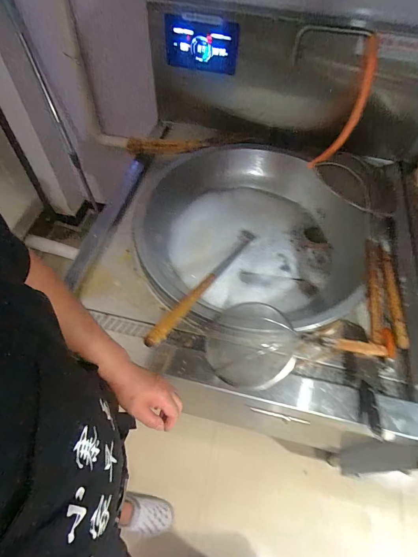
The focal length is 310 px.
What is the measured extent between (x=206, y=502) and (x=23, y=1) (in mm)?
1974

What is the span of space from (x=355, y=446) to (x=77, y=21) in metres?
1.782

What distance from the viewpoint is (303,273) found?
42.73 inches

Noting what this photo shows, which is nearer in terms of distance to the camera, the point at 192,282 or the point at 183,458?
the point at 192,282

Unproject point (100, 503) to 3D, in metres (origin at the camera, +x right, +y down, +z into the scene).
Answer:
(-0.117, 0.243, 0.335)

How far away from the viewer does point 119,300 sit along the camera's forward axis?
91.4 cm

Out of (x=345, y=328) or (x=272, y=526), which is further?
(x=272, y=526)

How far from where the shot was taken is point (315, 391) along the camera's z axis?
724mm

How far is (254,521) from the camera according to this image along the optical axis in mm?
1195

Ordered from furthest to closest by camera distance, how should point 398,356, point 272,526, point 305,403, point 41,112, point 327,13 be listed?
1. point 41,112
2. point 272,526
3. point 327,13
4. point 398,356
5. point 305,403

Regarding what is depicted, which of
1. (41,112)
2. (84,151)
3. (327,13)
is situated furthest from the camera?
(84,151)

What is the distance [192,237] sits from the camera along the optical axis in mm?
1156

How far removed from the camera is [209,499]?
1222 millimetres

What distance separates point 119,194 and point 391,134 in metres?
1.328

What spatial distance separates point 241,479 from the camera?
4.126 feet

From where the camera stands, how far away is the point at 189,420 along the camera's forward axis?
1.331 metres

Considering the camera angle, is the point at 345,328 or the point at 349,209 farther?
the point at 349,209

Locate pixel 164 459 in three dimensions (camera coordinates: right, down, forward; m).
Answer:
(-0.183, 0.742, 1.270)

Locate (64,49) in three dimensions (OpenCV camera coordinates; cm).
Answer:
(-56.2, -89.4, 120.9)

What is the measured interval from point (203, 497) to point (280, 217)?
113.5cm

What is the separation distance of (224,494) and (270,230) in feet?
3.447

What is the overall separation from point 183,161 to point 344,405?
1019 mm

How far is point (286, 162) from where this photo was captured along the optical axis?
117.0 cm
